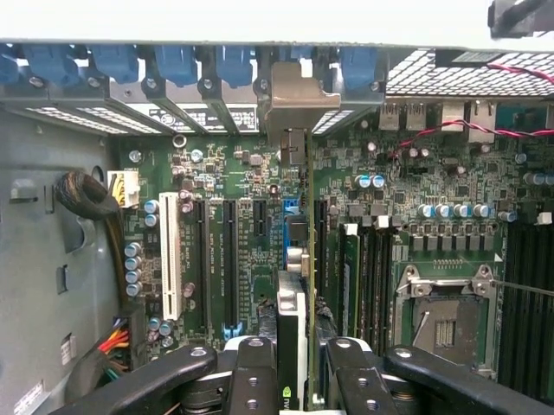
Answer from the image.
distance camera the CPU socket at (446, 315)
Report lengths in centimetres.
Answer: 24.9cm.
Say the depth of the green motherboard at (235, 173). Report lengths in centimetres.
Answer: 23.5cm.
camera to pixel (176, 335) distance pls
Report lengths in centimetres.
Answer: 24.4cm.
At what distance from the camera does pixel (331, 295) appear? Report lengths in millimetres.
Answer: 245mm.
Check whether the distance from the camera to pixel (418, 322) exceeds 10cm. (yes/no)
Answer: Yes.
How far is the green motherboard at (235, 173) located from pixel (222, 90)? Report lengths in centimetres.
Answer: 11.3cm.
